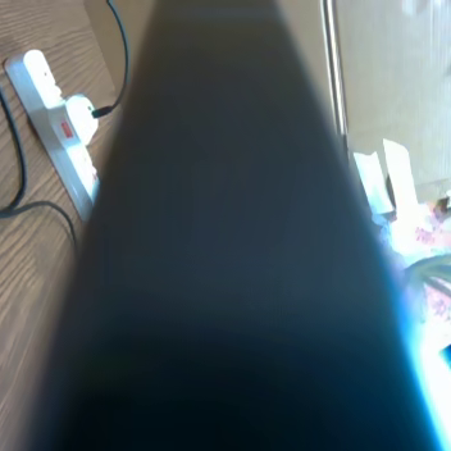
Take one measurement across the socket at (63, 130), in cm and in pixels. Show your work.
True size ≈ 6.3 cm
Endpoints: (42, 142), (92, 116)
Size in the image = √((92 - 42)² + (142 - 116)²) = 56 px
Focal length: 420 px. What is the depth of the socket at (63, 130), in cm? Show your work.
Distance = focal length × true size / size in the image = 420 × 6.3 / 56 = 47.2 cm
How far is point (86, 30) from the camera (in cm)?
72.0
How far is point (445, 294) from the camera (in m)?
1.185
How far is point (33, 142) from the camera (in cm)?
45.3
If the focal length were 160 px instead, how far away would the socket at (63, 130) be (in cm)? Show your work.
Distance = focal length × true size / size in the image = 160 × 6.3 / 56 = 18.0 cm
